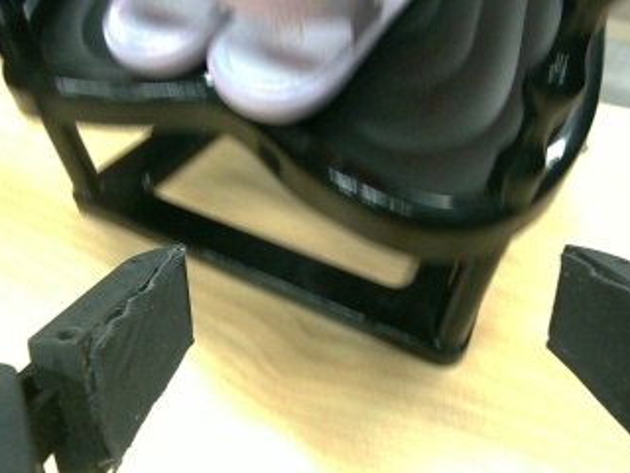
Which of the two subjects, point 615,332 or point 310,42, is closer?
point 615,332

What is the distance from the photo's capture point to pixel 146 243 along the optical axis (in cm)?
27.0

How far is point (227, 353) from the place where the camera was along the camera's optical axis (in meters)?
0.219

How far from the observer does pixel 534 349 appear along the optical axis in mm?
217

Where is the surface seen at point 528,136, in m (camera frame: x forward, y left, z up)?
(0.121, -0.062, 0.029)

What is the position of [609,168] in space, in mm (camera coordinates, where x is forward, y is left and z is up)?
(322, -230, 53)

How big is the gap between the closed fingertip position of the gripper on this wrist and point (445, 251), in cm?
4.0

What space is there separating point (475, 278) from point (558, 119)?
77 mm

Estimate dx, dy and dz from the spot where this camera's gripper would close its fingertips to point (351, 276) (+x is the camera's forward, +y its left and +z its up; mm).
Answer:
(125, -7, -16)

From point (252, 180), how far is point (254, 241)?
0.073 meters

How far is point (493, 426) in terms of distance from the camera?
19.1 cm

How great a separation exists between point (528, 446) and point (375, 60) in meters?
0.180

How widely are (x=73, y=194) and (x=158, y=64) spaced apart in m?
0.147

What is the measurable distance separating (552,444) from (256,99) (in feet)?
0.635

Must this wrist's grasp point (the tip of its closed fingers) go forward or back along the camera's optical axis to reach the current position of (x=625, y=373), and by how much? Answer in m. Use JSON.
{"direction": "back", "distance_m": 0.038}

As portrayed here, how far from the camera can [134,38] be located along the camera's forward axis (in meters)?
0.185

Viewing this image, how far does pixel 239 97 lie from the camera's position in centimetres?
16.3

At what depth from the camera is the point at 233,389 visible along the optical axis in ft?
0.675

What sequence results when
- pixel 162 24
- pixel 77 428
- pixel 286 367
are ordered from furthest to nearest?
pixel 286 367 → pixel 162 24 → pixel 77 428

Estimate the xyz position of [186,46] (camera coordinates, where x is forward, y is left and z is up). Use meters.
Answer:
(0.180, 0.054, 0.079)

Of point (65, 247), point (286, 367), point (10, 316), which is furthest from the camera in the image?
point (65, 247)

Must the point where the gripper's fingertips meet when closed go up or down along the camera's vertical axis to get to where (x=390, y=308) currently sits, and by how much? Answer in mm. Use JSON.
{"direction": "down", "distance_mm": 31}

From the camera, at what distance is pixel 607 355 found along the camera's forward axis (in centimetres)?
7.8

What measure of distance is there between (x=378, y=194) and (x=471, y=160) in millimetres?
37

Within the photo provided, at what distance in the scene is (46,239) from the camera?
0.272m

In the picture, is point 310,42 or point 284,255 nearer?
point 310,42

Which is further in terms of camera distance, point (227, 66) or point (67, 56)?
point (67, 56)
